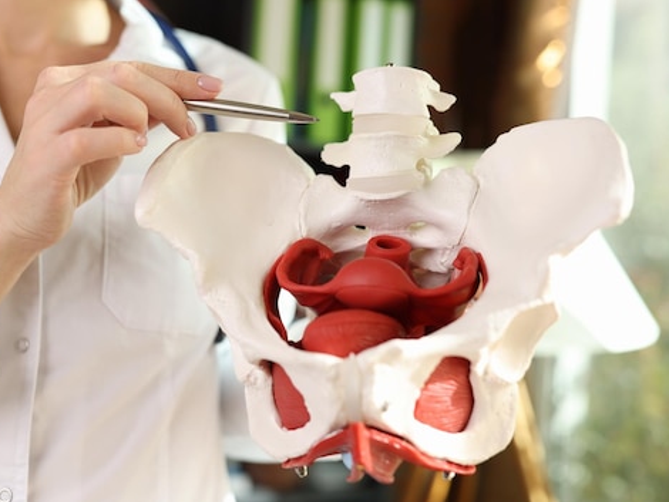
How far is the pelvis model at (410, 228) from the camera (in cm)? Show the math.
Edges: (136, 210), (631, 210)
Real size ≈ 32.4 cm
Size in the image = 631 − 136 = 495 px
Focal length ≈ 960 px
Distance = focal length × real size ÷ size in the image = 960 × 32.4 ÷ 495 = 62.8 cm
